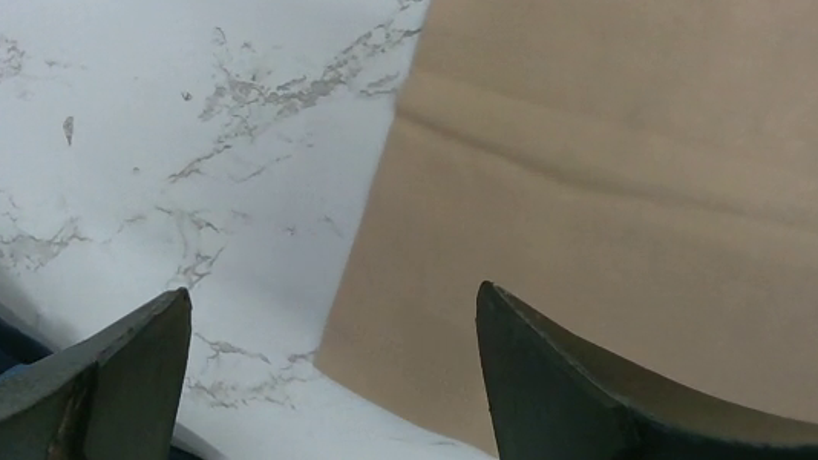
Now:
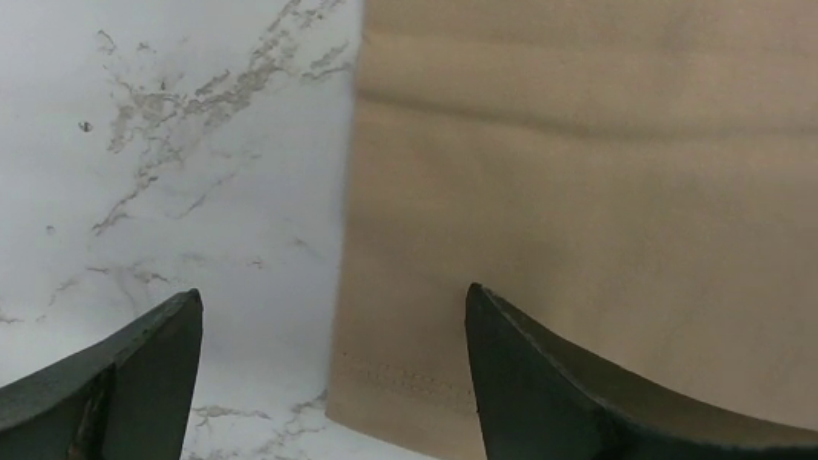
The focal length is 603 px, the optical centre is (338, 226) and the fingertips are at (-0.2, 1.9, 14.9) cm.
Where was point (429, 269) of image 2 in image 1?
[422, 258]
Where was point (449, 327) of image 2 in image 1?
[430, 310]
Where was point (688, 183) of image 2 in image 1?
[630, 228]
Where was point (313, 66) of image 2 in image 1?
[369, 86]
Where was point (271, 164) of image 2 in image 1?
[320, 154]
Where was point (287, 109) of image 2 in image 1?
[342, 114]
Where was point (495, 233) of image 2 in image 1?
[479, 239]
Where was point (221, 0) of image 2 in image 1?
[313, 24]
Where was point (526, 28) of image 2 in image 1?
[529, 89]
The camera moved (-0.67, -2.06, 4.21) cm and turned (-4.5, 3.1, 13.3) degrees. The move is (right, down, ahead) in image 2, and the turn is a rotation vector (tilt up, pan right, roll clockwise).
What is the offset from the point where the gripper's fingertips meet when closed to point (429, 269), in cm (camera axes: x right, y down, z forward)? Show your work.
Same point in image 1: (422, 258)
Lens distortion: small
With the camera's turn undone = (422, 258) rotated by (4.5, -3.1, -13.3) degrees = (389, 195)
Disparity in y = 195 − 269 = -74 px
Pixels from centre = 195 − 226 = -31 px
Depth = (focal length × move down − pixels from centre × move ahead) ÷ disparity = (603 × (-2.06) − (-31) × 4.21) ÷ (-74) = (-1242.18 − (-130.51)) ÷ (-74) = -1111.67 ÷ (-74) = 15.0 cm
Right of the camera = (x − centre x) × depth ÷ focal length = (429 − 338) × 15.0 ÷ 603 = 2.3 cm
Down from the camera = (y − centre y) × depth ÷ focal length = (269 − 226) × 15.0 ÷ 603 = 1.1 cm
Offset = (right, down, depth) − fingertips = (2.3, 1.1, 15.0) − (-0.2, 1.9, 14.9) = (2.5, -0.8, 0.1) cm
Between the fingers? maybe
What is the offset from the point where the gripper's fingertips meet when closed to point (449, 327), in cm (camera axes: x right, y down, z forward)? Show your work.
Same point in image 1: (430, 310)
Lens distortion: small
With the camera's turn undone = (430, 310) rotated by (4.5, -3.1, -13.3) degrees = (408, 243)
Disparity in y = 243 − 327 = -84 px
Pixels from centre = 243 − 226 = 17 px
Depth = (focal length × move down − pixels from centre × move ahead) ÷ disparity = (603 × (-2.06) − 17 × 4.21) ÷ (-84) = (-1242.18 − 71.57) ÷ (-84) = -1313.75 ÷ (-84) = 15.6 cm
Right of the camera = (x − centre x) × depth ÷ focal length = (449 − 338) × 15.6 ÷ 603 = 2.9 cm
Down from the camera = (y − centre y) × depth ÷ focal length = (327 − 226) × 15.6 ÷ 603 = 2.6 cm
Offset = (right, down, depth) − fingertips = (2.9, 2.6, 15.6) − (-0.2, 1.9, 14.9) = (3.1, 0.7, 0.7) cm
Between the fingers? maybe
